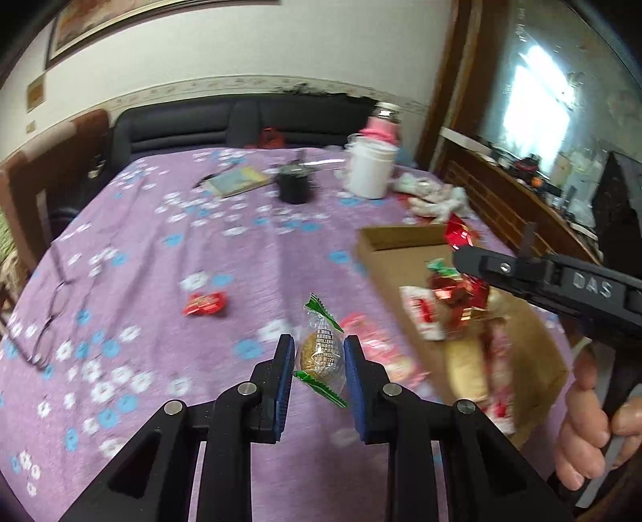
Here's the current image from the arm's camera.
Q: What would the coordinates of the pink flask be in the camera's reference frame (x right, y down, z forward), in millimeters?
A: [143, -319, 450]
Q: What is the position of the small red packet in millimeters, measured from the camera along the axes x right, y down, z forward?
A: [-109, 26, 222]
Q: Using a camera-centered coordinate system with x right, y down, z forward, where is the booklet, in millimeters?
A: [-147, -180, 424]
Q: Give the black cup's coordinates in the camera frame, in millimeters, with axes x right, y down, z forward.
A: [-35, -147, 377]
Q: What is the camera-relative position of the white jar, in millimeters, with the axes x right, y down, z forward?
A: [100, -197, 414]
